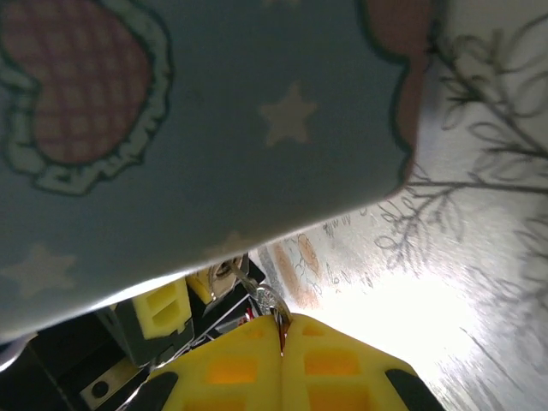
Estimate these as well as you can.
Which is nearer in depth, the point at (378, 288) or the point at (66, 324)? the point at (378, 288)
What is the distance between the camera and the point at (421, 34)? ~0.041 meters
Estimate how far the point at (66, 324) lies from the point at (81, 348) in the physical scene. ~0.012 meters
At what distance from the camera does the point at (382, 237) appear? ~0.073 meters
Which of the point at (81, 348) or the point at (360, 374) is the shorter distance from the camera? the point at (360, 374)
